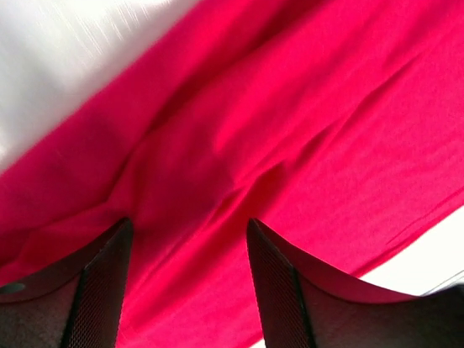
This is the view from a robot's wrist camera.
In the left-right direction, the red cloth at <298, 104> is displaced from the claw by 4.3 centimetres right.
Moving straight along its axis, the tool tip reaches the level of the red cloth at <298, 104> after 2.3 centimetres.
